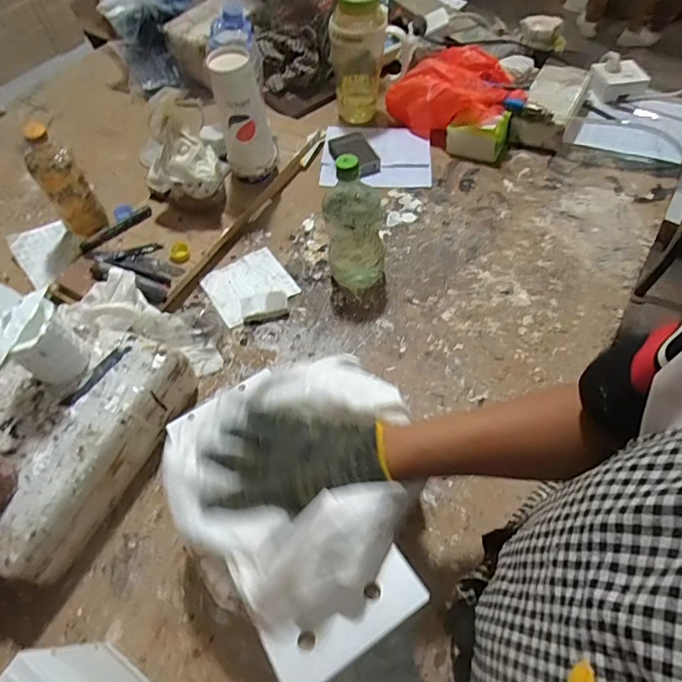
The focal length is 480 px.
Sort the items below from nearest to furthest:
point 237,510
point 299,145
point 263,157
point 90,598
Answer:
point 237,510, point 90,598, point 263,157, point 299,145

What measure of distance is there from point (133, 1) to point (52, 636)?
117.2 centimetres

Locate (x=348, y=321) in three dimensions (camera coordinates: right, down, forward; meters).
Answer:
(0.011, -0.030, 0.726)

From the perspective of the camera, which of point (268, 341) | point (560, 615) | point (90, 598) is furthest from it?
point (268, 341)

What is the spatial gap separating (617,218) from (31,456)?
91.0 centimetres

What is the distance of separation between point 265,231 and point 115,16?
0.671 meters

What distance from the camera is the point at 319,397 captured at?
1.595ft

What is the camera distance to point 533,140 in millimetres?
923

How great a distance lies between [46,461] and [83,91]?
90.9 cm

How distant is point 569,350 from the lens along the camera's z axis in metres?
0.665

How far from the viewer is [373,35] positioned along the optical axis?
2.990ft

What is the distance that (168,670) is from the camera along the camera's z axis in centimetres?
48.6

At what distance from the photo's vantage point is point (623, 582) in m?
0.232

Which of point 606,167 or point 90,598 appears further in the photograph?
point 606,167

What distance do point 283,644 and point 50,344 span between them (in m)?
0.384

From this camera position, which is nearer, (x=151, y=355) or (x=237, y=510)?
(x=237, y=510)

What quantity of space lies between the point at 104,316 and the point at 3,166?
56.1 centimetres

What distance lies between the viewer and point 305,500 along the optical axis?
16.64 inches

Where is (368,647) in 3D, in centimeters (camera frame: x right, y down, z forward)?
(2.2, 23.8, 37.7)

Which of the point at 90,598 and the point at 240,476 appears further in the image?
the point at 90,598

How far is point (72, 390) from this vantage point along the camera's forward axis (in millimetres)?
573

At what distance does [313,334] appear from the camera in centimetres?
71.5

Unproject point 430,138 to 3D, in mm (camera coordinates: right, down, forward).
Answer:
(181, -408, 976)
